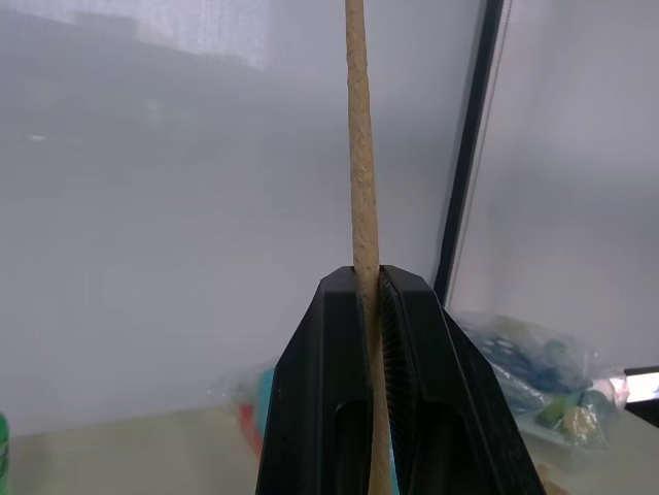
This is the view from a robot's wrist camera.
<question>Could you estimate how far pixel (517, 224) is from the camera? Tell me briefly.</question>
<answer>79.7cm or so.</answer>
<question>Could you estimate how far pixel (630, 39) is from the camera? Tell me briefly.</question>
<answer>77.6cm or so.</answer>
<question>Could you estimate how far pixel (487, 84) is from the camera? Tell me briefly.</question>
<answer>73.2cm or so.</answer>
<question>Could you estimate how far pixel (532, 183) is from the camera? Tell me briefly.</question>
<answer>79.3cm or so.</answer>
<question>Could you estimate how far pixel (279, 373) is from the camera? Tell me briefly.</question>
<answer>6.5cm or so.</answer>
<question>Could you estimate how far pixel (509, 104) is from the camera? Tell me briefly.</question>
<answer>73.6cm or so.</answer>
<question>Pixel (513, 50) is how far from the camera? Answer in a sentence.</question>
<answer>I'd say 70.8cm.</answer>
